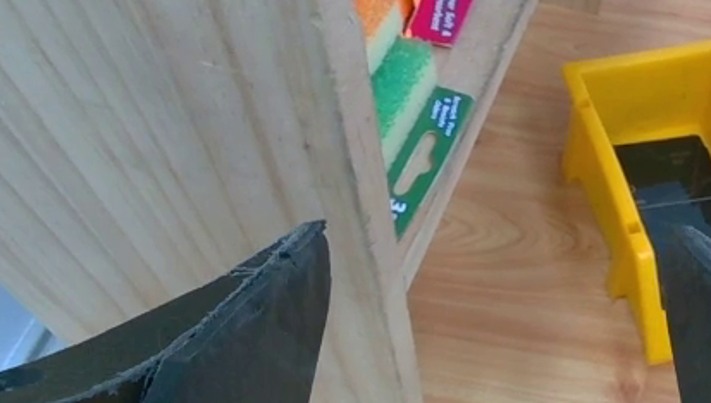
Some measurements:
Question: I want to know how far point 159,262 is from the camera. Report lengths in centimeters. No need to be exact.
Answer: Roughly 26 centimeters.

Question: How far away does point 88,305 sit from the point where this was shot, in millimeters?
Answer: Approximately 340 millimeters.

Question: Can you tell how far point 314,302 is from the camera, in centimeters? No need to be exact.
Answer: Depth: 14 centimeters.

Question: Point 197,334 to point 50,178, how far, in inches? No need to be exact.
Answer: Roughly 6 inches.

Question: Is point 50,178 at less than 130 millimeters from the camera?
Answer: no

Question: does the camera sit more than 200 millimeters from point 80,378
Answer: no

